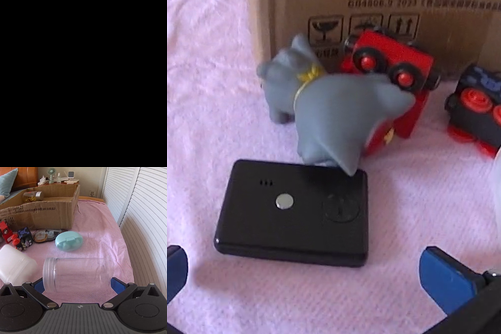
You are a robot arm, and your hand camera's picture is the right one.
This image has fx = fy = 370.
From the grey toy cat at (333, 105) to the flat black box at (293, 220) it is 6 centimeters.
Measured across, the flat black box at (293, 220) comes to 7 centimeters.
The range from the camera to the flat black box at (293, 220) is 16 centimeters.
